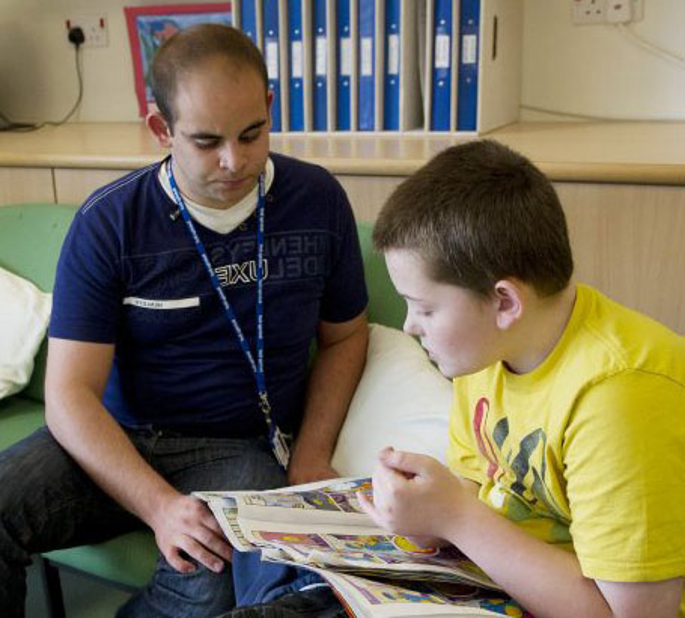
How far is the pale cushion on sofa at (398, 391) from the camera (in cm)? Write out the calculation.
Opposite edges: (370, 324), (370, 475)
True size ≈ 26.2 cm
Size in the image = 475 - 324 = 151 px
Focal length ≈ 820 px
Distance = focal length · true size / size in the image = 820 · 26.2 / 151 = 142.3 cm
